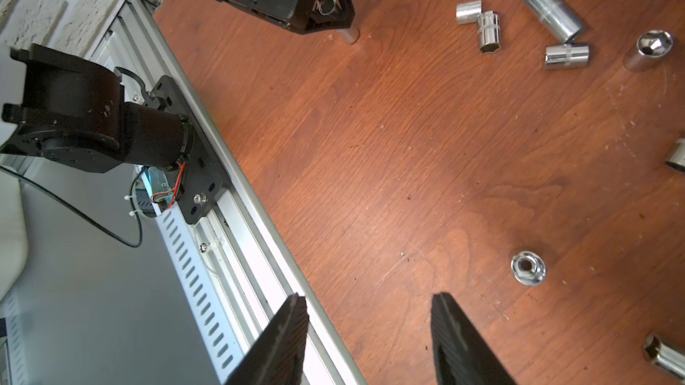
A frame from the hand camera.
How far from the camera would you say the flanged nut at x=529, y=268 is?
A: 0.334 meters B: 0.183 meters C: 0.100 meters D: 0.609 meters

B

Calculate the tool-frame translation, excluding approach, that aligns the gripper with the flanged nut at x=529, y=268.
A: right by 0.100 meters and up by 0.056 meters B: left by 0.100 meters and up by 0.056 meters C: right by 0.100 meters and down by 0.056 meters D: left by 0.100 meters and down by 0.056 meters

C

